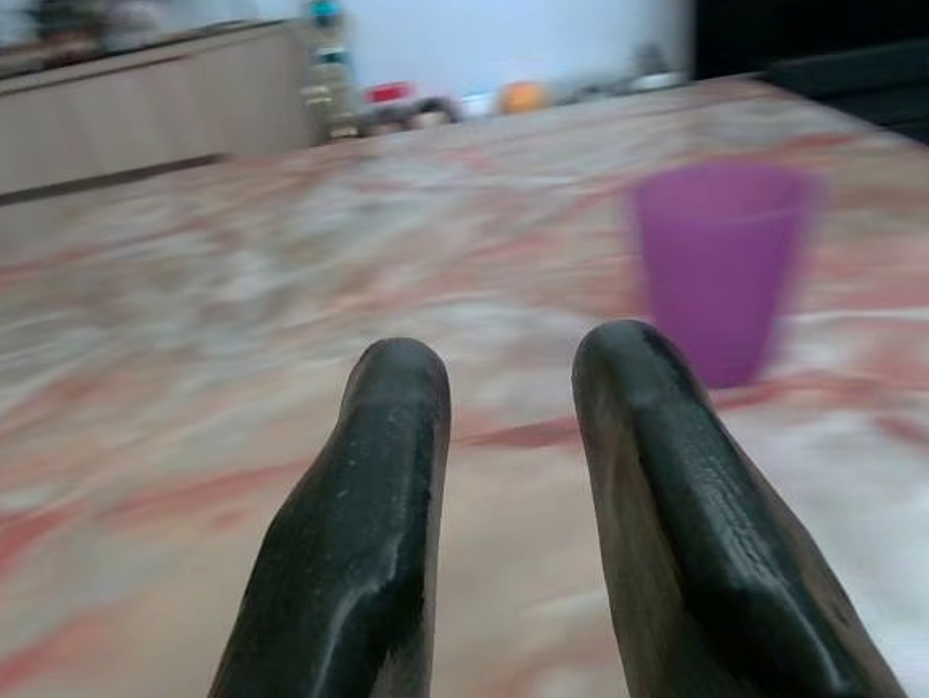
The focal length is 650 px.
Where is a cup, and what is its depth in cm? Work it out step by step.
Position in the image: (720, 274)
Opposite edges: (642, 262), (793, 283)
Span in pixels = √((793 - 642)² + (283 - 262)²) = 152 px
Actual span ≈ 5.6 cm
Distance = focal length × actual span / span in pixels = 650 × 5.6 / 152 = 23.9 cm
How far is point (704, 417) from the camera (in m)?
0.074
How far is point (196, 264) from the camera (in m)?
0.538
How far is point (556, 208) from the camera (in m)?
0.505
